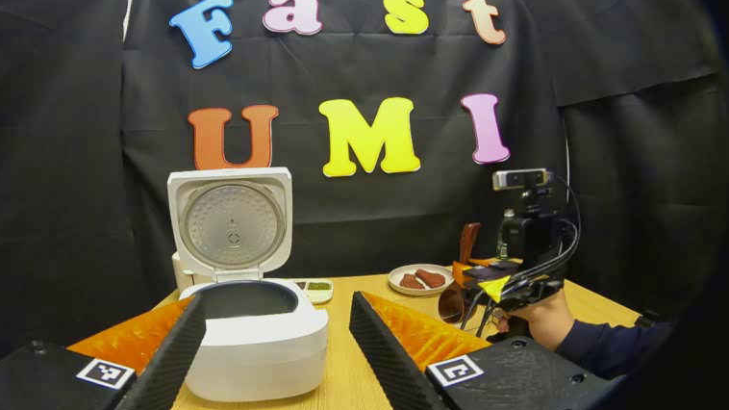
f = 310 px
Estimate the real-world distance between the spot at [483, 155] and the spot at [219, 163]. Tell me briefly. -> The distance is about 37.0 inches.
Please tell me the depth of the spot at [483, 155] as seen from the camera. Tell me briefly. -> Looks like 42.4 inches.
closest to cam between the spot at [219, 163] and the spot at [382, 270]? Tell me briefly. -> The spot at [219, 163] is closer.
Which is the far one, the spot at [103, 217] or the spot at [293, 346]? Tell me briefly. -> The spot at [103, 217] lies farther out.
